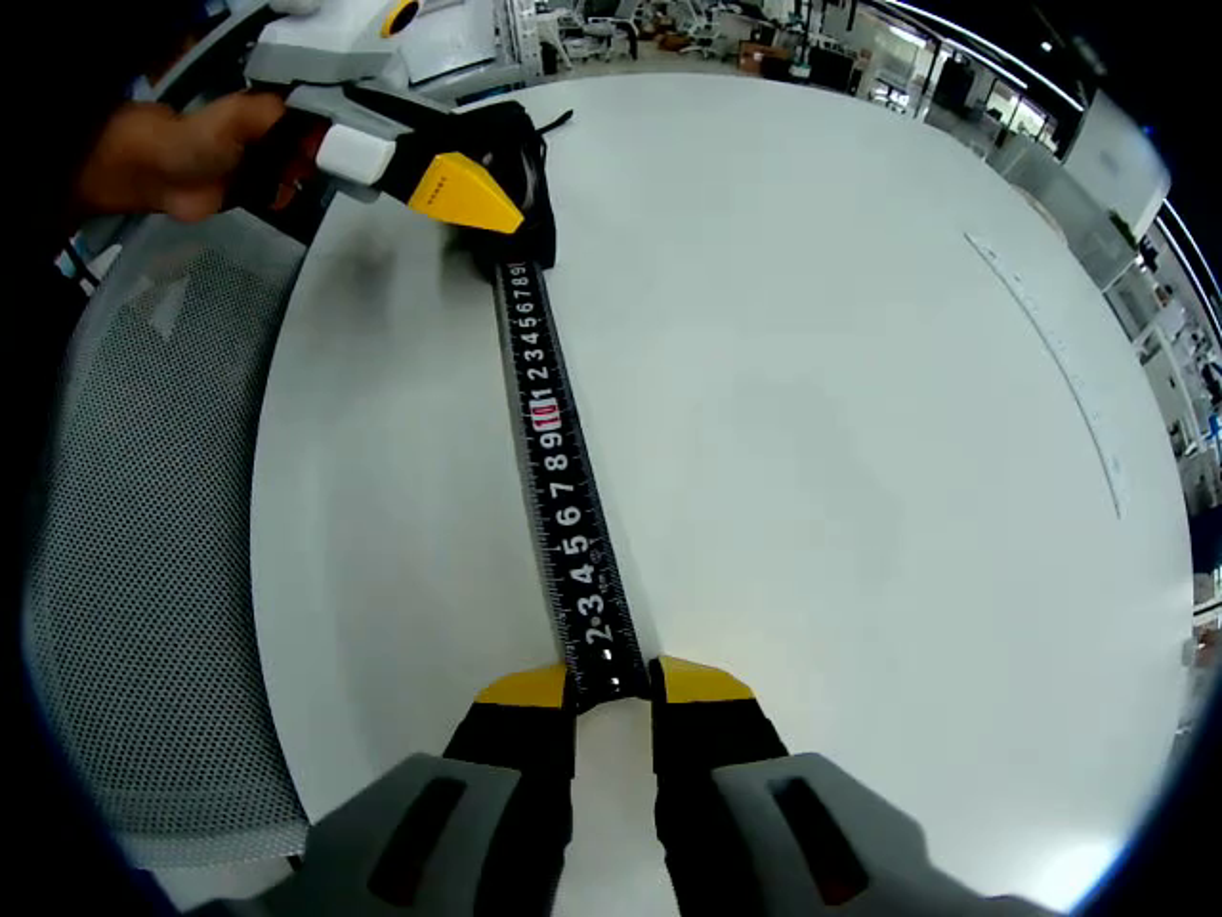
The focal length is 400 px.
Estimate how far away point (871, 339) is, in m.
0.173
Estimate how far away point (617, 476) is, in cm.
15.0
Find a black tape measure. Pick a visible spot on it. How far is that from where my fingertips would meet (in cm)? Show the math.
Where the fingertips would meet: at (630, 656), depth ≈ 12.5 cm
Black tape measure: at (575, 553), depth ≈ 12.5 cm
Ahead = object depth - fingertip depth = 12.5 - 12.5 = 0.0 cm
Right of the fingertips ≈ -1.7 cm
Down from the fingertips ≈ -3.6 cm
Distance = √(ahead² + right² + down²) = √(0.0² + (-1.7)² + (-3.6)²) = 4.0 cm
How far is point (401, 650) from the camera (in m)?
0.128
